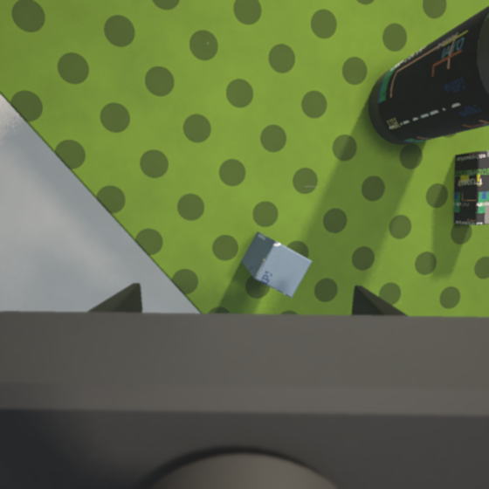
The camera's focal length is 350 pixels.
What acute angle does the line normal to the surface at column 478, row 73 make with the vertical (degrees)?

89°

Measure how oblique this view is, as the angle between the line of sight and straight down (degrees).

12°

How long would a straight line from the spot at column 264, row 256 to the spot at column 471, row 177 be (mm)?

193 millimeters

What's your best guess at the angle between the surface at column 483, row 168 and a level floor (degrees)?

1°

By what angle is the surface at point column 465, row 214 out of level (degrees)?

90°

